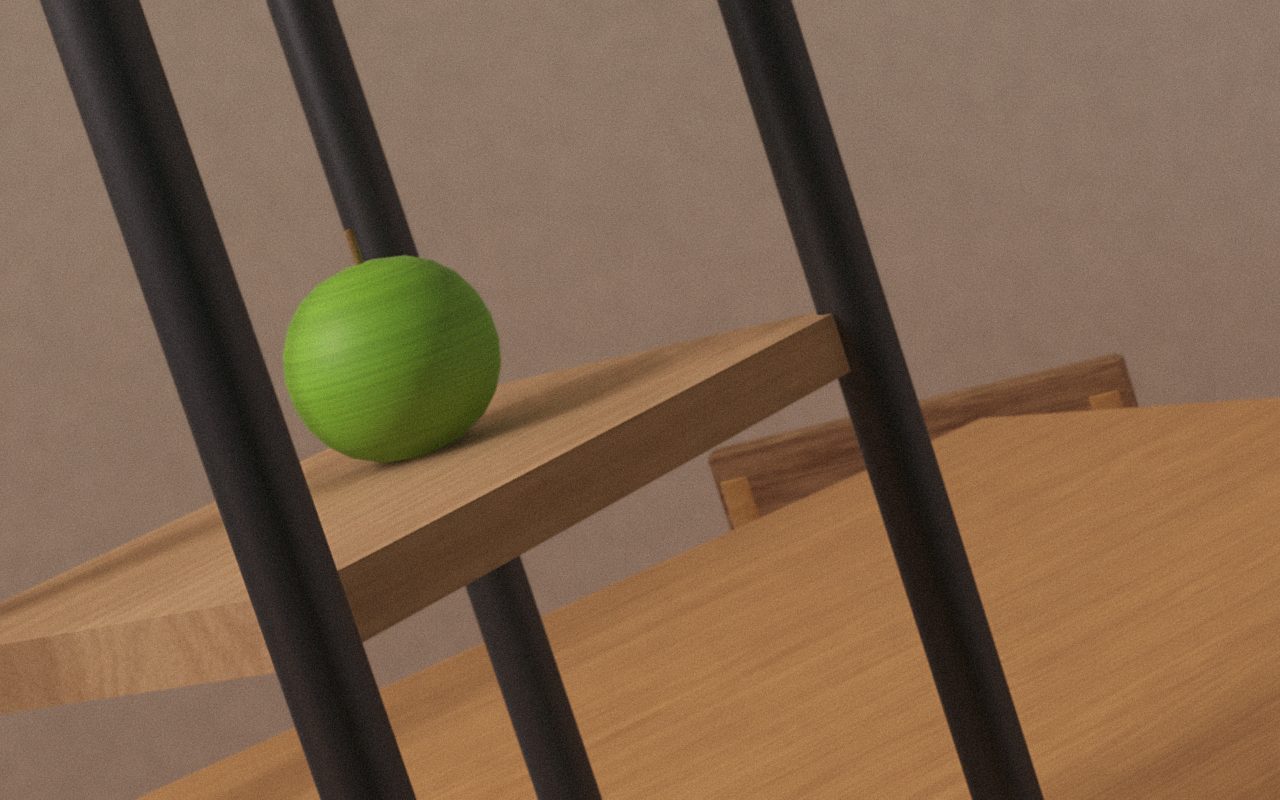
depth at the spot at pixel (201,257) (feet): 2.0
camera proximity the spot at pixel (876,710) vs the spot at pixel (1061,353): spot at pixel (876,710)
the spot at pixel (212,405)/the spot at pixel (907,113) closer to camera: spot at pixel (212,405)
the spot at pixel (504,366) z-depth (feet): 13.5
